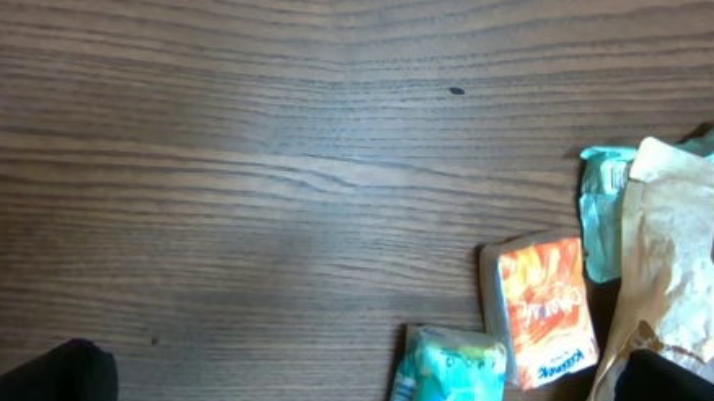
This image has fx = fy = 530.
How far away along the pointing direction is the teal packet at (449, 385) from the gripper fingertips? approximately 117 millimetres
How far is the teal packet at (449, 385) laterally from where the fingertips are? 43 millimetres to the right
Would the gripper still be short of the orange packet at (532, 282) after advancing 200 millimetres in the direction it points? nope
Find the left/right offset of the orange packet at (532, 282) relative to the tips of the gripper. 89 millimetres to the right
Where is the teal packet at (449, 385) vertically relative to where my hand is pointing, in the wrist camera image? 128 millimetres down
